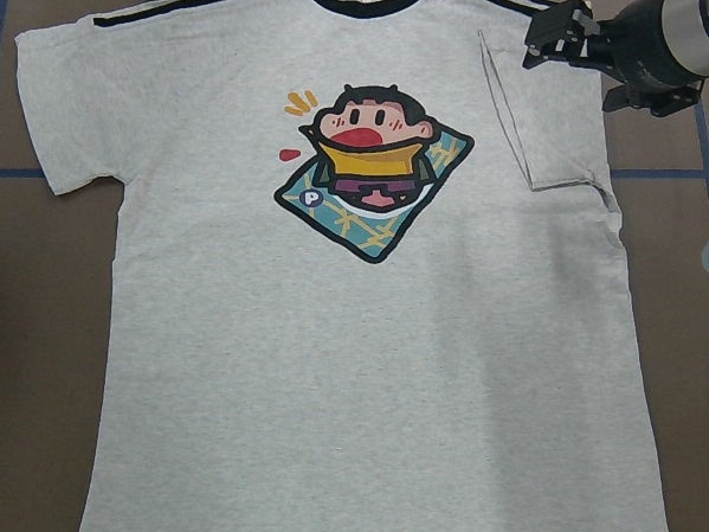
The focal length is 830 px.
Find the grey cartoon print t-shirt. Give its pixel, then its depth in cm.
(362, 324), 83.3 cm
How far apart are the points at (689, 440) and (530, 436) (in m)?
0.15
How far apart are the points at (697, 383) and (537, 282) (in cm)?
18.4
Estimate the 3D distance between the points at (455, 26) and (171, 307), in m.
0.46
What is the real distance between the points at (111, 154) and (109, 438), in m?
0.31
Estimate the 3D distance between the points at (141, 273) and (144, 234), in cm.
4.3
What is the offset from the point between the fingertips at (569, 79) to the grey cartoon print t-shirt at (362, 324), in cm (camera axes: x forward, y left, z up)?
5.8, 19.4, -23.2
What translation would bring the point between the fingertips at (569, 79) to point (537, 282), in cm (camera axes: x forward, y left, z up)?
8.0, 1.3, -19.0
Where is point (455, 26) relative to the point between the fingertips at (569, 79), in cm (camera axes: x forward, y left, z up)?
19.5, 8.6, 10.8
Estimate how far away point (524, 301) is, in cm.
84.9
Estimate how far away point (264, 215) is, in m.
0.87
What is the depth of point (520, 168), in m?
0.90
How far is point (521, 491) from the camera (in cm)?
78.1
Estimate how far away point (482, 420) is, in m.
0.80
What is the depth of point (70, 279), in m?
0.85
